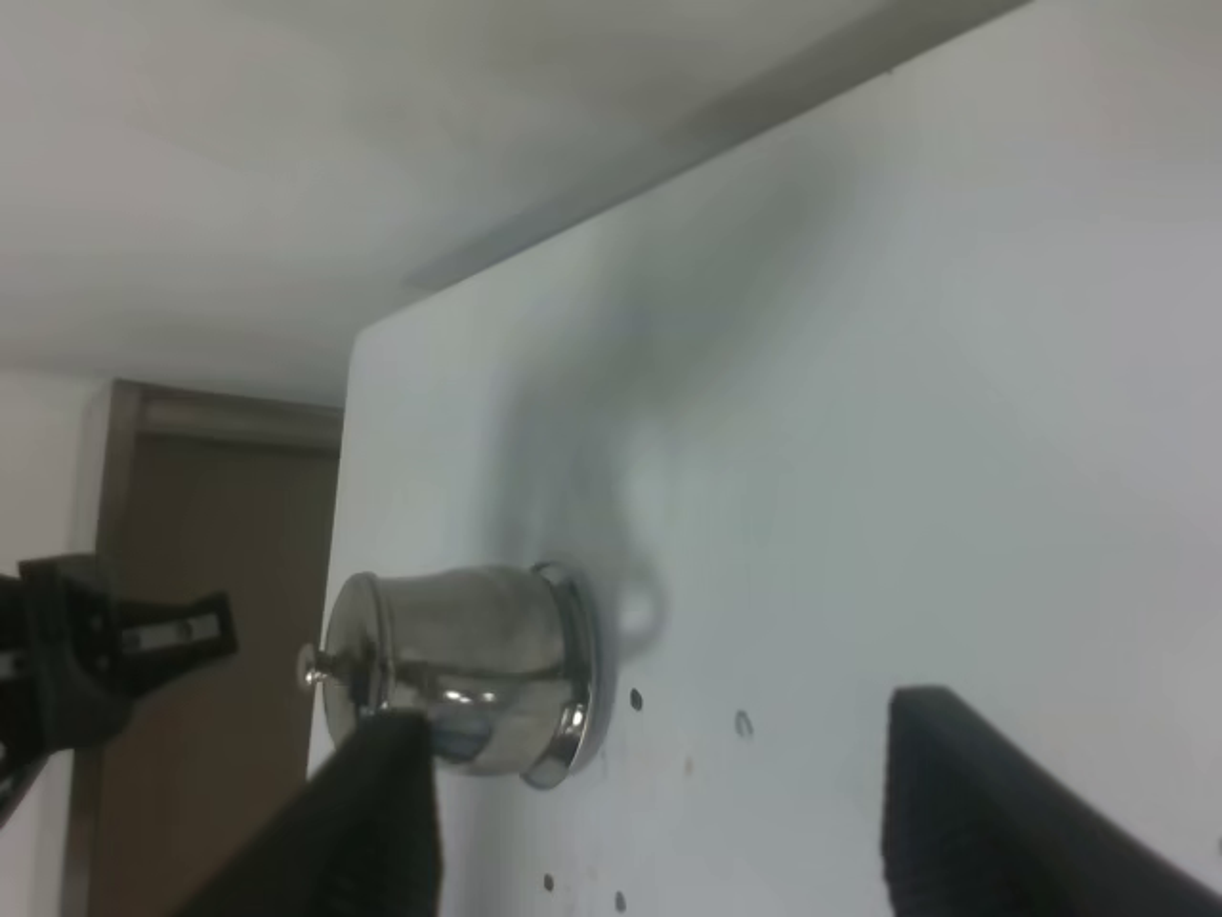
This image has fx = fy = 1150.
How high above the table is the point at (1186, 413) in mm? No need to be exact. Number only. 0
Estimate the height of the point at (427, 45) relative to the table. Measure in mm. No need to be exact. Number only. 111
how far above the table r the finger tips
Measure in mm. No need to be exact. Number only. 174
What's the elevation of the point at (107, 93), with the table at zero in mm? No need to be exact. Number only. 213
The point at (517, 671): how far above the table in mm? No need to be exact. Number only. 50
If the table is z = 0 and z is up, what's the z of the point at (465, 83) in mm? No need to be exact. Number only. 88
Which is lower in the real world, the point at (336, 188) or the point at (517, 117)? point at (517, 117)
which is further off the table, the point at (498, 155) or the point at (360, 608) point at (360, 608)
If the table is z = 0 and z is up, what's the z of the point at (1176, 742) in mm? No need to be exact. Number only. 0
